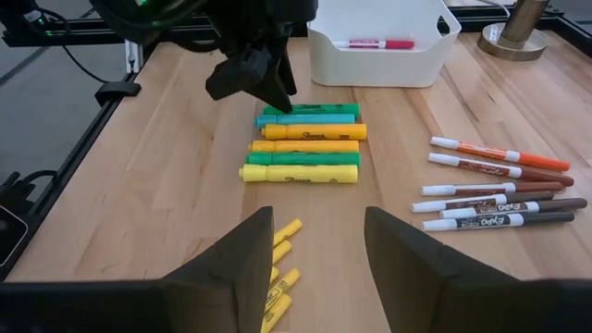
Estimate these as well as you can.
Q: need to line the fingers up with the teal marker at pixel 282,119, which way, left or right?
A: left
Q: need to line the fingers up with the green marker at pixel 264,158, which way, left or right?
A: left
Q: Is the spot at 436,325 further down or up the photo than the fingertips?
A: down
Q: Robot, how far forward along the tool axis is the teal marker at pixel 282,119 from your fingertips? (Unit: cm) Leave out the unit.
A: 26.1
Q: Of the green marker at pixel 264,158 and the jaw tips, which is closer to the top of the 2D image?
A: the green marker at pixel 264,158
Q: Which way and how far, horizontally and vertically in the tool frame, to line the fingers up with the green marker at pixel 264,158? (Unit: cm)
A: left 4.1, then down 4.6
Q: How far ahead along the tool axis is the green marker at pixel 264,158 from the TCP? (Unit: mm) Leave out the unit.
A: 205
